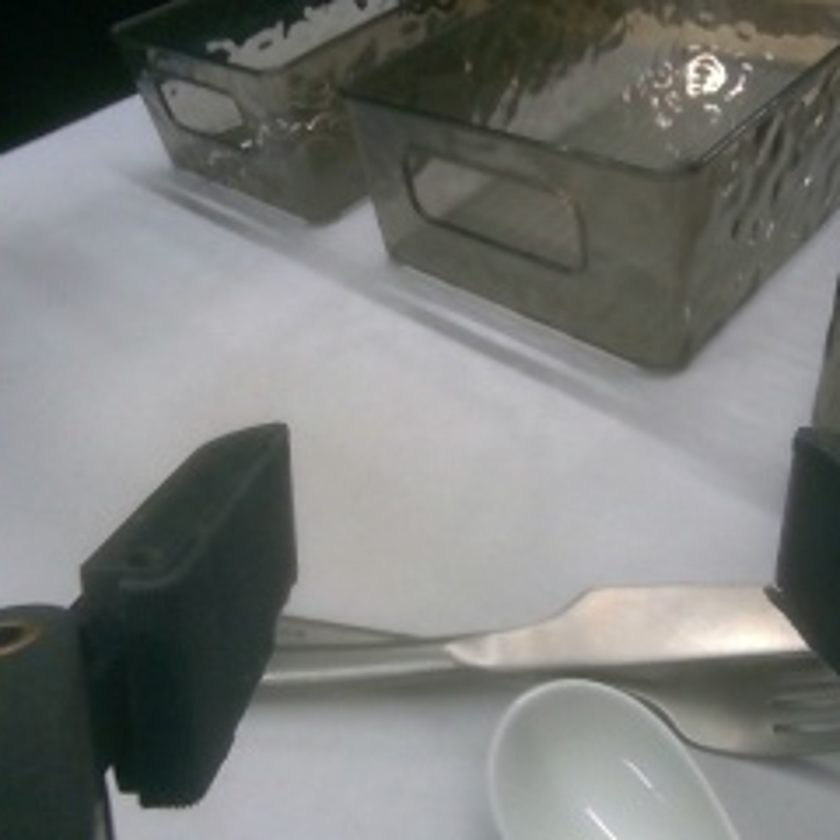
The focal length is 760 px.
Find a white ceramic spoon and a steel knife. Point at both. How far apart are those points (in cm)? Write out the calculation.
White ceramic spoon: at (593, 771), depth ≈ 16.5 cm
Steel knife: at (603, 635), depth ≈ 18.4 cm
Offset across the image ≈ 2.5 cm
Depth offset = 18.4 - 16.5 = 1.9 cm
Distance = √(offset across the image² + depth offset²) = √(2.5² + 1.9²) = 3.1 cm
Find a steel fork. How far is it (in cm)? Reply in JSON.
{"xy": [757, 712], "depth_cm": 17.6}
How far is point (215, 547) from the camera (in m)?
0.072
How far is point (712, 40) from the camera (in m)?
0.443
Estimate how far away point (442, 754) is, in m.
0.185
